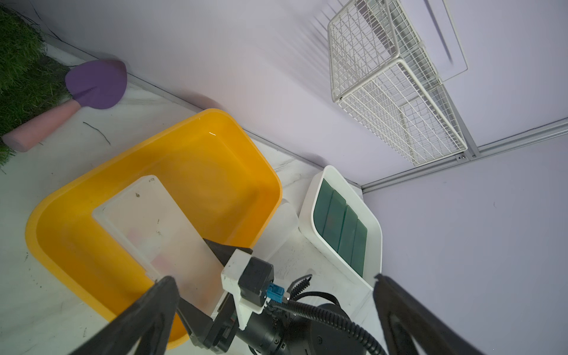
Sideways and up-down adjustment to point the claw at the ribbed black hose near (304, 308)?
right: 2.4 centimetres, then down: 10.0 centimetres

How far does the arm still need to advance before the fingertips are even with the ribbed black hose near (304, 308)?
5.0 centimetres

